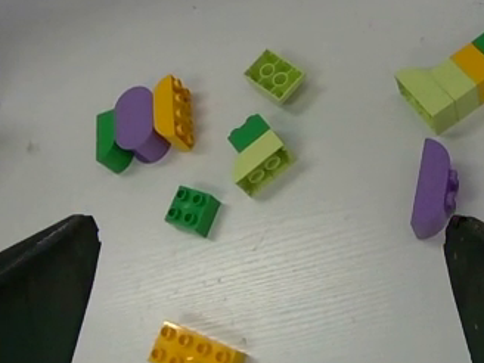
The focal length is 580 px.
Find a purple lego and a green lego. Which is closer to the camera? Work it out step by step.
Purple lego: at (438, 185), depth ≈ 37.8 cm
Green lego: at (192, 211), depth ≈ 45.3 cm
Comparison: 37.8 < 45.3
Closer to the camera: purple lego
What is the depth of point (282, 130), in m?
0.477
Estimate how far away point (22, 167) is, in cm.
56.7
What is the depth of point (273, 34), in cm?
52.4
